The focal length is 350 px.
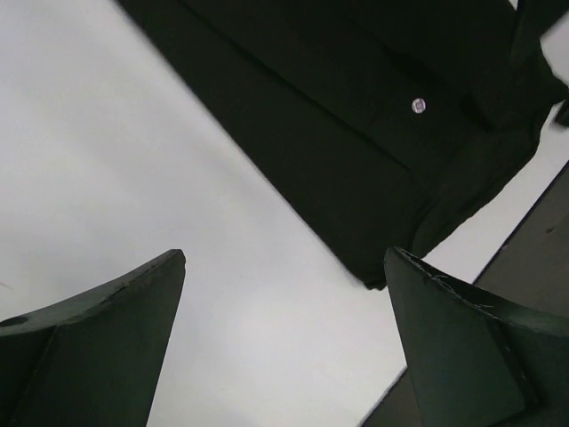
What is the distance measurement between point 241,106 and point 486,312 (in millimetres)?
225

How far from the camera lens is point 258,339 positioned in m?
0.285

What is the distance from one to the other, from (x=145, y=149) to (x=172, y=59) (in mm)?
69

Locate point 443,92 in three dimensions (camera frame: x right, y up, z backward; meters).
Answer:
(0.138, 0.105, -0.301)

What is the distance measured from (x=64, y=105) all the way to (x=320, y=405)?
0.314m

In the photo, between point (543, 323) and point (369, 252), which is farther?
point (369, 252)

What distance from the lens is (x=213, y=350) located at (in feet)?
0.910

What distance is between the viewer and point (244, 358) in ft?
0.931

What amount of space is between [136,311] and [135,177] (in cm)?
17.8

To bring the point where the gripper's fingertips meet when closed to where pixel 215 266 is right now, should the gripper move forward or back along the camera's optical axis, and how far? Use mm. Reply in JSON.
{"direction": "forward", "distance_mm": 125}

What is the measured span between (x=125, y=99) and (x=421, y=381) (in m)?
0.256

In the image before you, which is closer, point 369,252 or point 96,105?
point 96,105

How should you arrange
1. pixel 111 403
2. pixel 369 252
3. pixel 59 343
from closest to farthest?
pixel 59 343 < pixel 111 403 < pixel 369 252

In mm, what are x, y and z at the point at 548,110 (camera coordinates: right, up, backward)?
(255, 98, -332)

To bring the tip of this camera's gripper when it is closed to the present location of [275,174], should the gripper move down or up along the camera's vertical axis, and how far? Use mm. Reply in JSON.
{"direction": "up", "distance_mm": 47}

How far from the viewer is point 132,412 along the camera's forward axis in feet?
0.328

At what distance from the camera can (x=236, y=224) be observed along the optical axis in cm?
27.6

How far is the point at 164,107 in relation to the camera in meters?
0.260

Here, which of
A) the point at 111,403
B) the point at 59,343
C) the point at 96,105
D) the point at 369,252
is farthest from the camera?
the point at 369,252

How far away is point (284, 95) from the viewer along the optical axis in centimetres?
26.9

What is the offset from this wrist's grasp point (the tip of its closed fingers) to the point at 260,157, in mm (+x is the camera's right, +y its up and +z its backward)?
(-18, 60, -121)

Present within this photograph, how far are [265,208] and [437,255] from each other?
168mm

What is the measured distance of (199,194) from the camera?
0.881ft

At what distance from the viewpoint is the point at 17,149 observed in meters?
0.240

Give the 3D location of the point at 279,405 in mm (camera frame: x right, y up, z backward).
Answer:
(-5, -165, -293)

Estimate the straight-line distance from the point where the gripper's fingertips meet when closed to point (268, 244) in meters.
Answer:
0.134
